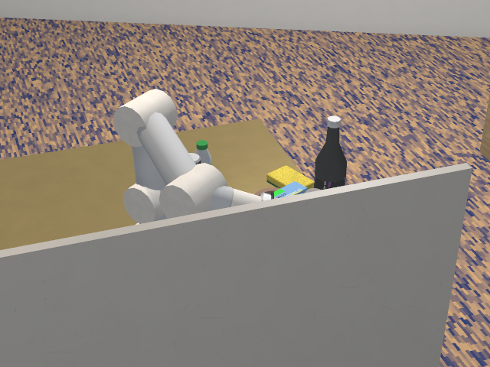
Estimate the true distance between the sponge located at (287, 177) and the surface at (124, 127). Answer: about 0.58 m
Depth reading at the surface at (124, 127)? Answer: about 1.94 m
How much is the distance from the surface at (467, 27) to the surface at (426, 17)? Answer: about 0.25 m
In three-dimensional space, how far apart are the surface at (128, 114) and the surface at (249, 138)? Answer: about 0.73 m
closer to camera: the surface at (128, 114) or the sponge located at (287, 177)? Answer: the surface at (128, 114)
